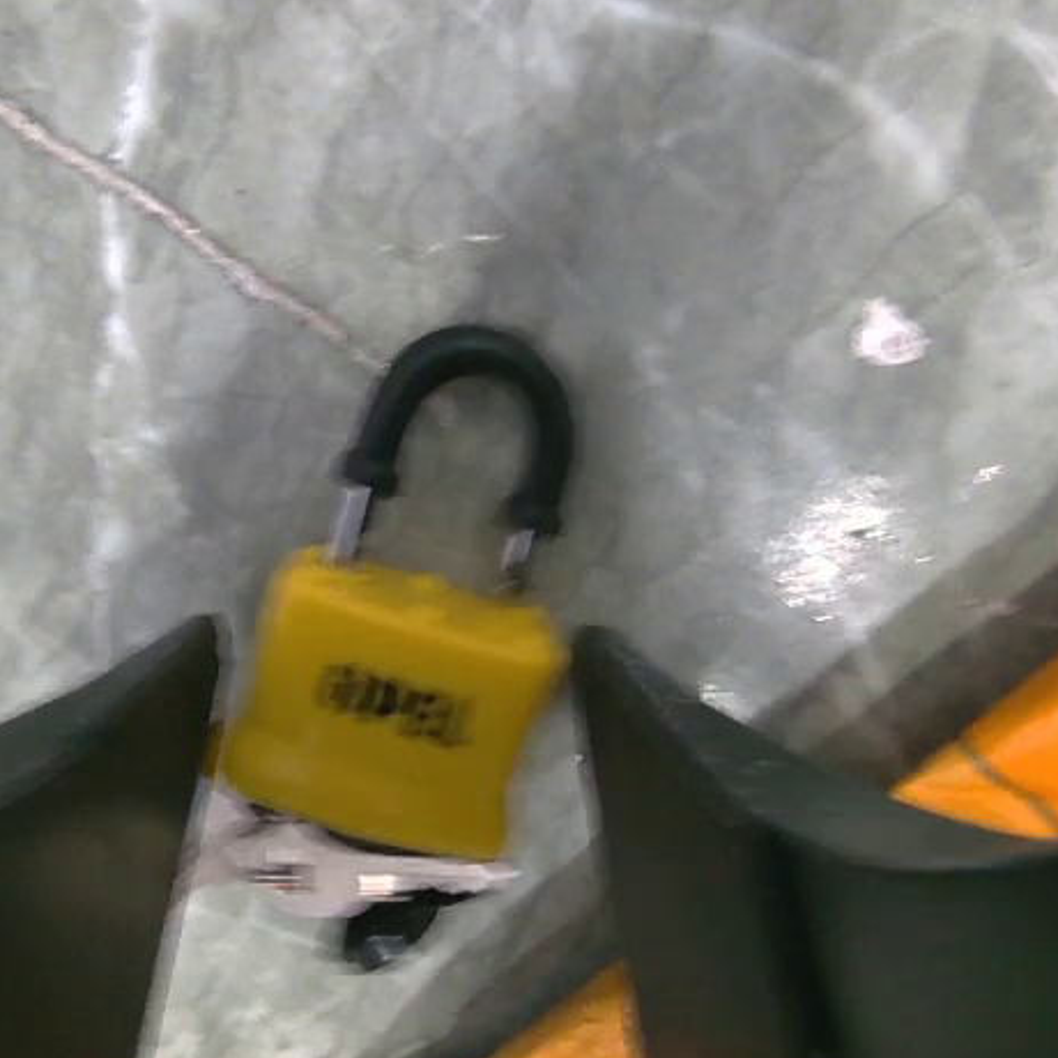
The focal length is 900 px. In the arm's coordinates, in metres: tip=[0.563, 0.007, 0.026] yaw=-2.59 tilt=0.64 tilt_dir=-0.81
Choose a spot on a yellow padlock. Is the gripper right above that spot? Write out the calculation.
Yellow padlock: at (387, 707)
Spot straight below the gripper: (400, 646)
Gap right in the picture ~ 0.002 m
Gap up in the picture ~ 0.000 m
Picture right, in the arm's axes = (cos(yaw), sin(yaw)) = (cos(-2.59), sin(-2.59)) = (-0.852, -0.524)
Picture up, in the arm's axes = (-sin(yaw), cos(yaw)) = (0.524, -0.852)
Move = gap right * picture right + gap up * picture up = 0.002 * (-0.852, -0.524) + 0.000 * (0.524, -0.852) = (-0.002, -0.001) m
New position = tip + move = (0.563, 0.007) + (-0.002, -0.001) = (0.561, 0.006) m
Length of the move = sqrt((-0.002)**2 + (-0.001)**2) = 0.002 m
Lined up (within 0.02 m)? 0.002 < 0.02, so yes
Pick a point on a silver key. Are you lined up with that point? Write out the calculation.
Silver key: at (307, 870)
Spot straight below the gripper: (400, 646)
Gap right in the picture ~ -0.011 m
Gap up in the picture ~ -0.030 m
Picture right, in the arm's axes = (cos(yaw), sin(yaw)) = (cos(-2.59), sin(-2.59)) = (-0.852, -0.524)
Picture up, in the arm's axes = (-sin(yaw), cos(yaw)) = (0.524, -0.852)
Move = gap right * picture right + gap up * picture up = -0.011 * (-0.852, -0.524) + (-0.030) * (0.524, -0.852) = (-0.006, 0.031) m
New position = tip + move = (0.563, 0.007) + (-0.006, 0.031) = (0.557, 0.038) m
Length of the move = sqrt((-0.006)**2 + 0.031**2) = 0.032 m
Lined up (within 0.02 m)? 0.032 >= 0.02, so no
